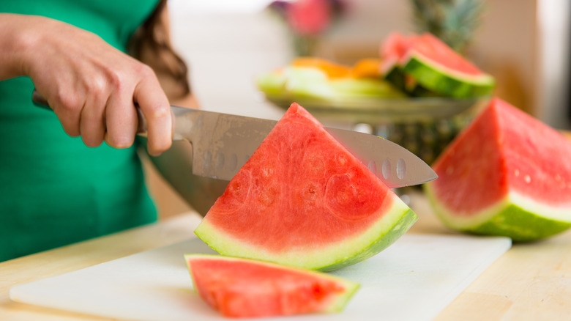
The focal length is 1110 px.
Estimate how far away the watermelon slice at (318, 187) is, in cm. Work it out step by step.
Endpoints: (266, 135), (395, 240)
Physical size ≈ 9.9 cm
Size in the image = √((395 - 266)² + (240 - 135)²) = 166 px
Depth = focal length · physical size / size in the image = 1110 · 9.9 / 166 = 66.2 cm
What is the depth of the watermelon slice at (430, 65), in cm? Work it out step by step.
Endpoints: (381, 71), (493, 78)
Physical size ≈ 9.7 cm
Size in the image = √((493 - 381)² + (78 - 71)²) = 112 px
Depth = focal length · physical size / size in the image = 1110 · 9.7 / 112 = 96.1 cm
